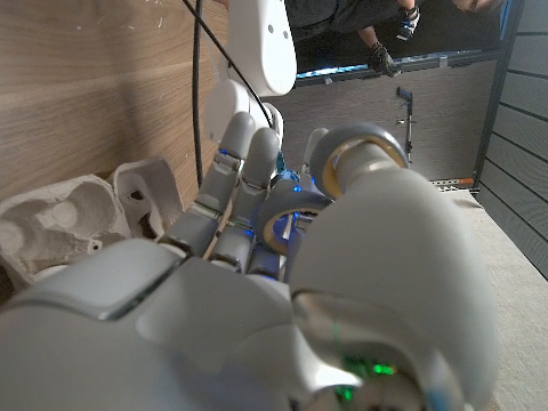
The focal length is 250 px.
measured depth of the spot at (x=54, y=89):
269 millimeters.
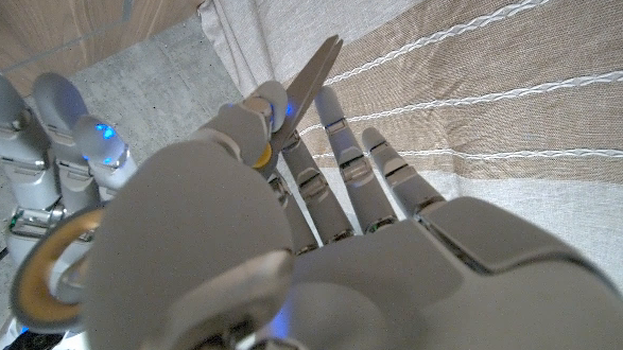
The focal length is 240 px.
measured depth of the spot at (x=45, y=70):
490 millimeters.
